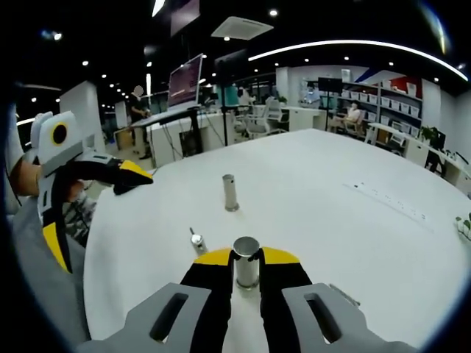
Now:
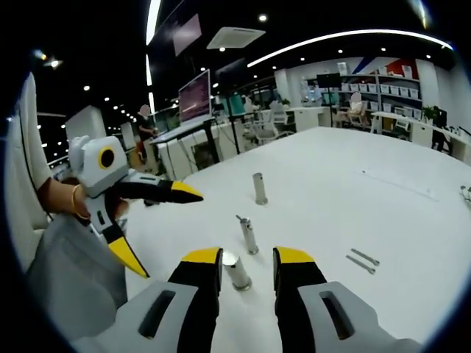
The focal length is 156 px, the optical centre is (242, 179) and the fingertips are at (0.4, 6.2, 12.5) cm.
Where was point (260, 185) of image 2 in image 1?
[230, 189]
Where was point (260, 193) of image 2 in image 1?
[231, 198]
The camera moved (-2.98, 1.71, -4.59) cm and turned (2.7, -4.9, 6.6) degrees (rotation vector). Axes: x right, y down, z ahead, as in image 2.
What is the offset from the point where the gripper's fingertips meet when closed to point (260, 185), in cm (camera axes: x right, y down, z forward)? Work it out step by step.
Match in image 1: (230, 189)
Lens distortion: small
Without the rotation = (230, 189) rotated by (-2.7, 4.9, -6.6) degrees = (245, 197)
Disparity in x = 245 - 260 = -15 px
Pixels from centre = 245 - 242 = 3 px
Depth = (focal length · move right - pixels from centre · move ahead) / disparity = (156 · (-2.98) - 3 · (-4.59)) / (-15) = (-464.88 - (-13.77)) / (-15) = -451.11 / (-15) = 30.1 cm
Right of the camera ≈ 3.3 cm
Down from the camera ≈ 1.1 cm
From the fingertips = (right, down, depth) - fingertips = (3.3, 1.1, 30.1) - (0.4, 6.2, 12.5) = (2.9, -5.1, 17.6) cm
Would closing now pinch that exact spot? no
